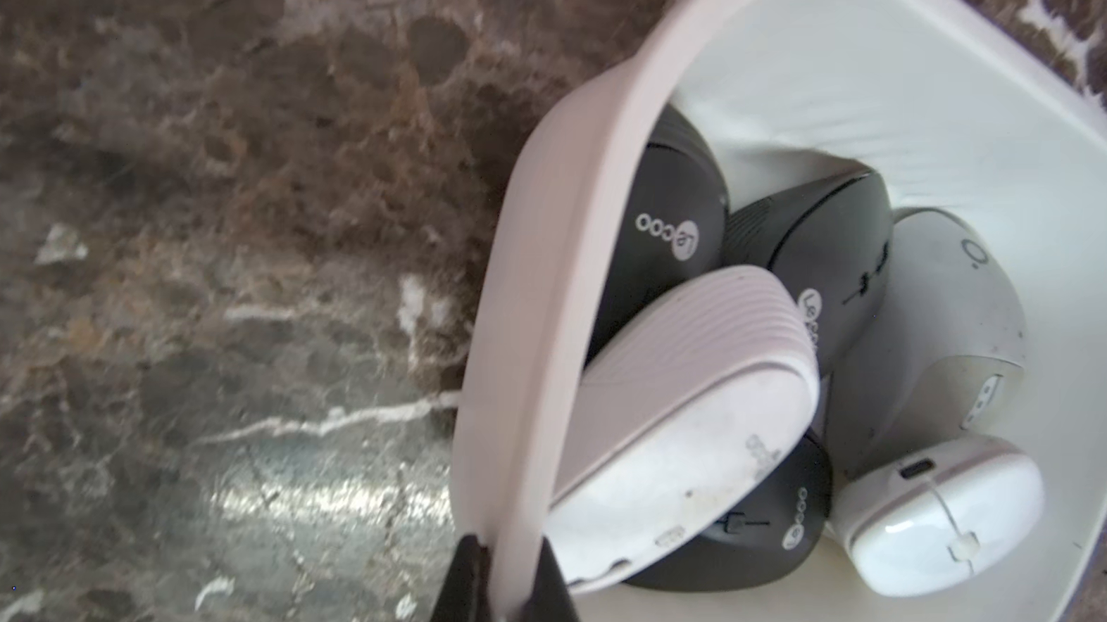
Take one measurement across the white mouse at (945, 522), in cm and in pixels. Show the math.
Actual span: about 4.4 cm
Edges: (914, 453), (970, 576)
Span in pixels = sqrt((970 - 914)^2 + (576 - 453)^2) = 135 px
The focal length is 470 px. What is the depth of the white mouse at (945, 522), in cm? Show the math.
Distance from the camera = focal length * actual span / span in pixels = 470 * 4.4 / 135 = 15.3 cm
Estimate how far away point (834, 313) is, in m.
0.14
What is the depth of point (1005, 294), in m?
0.16
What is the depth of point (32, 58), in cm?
10.2
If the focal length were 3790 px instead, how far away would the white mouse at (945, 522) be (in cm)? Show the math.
Distance from the camera = focal length * actual span / span in pixels = 3790 * 4.4 / 135 = 123.5 cm
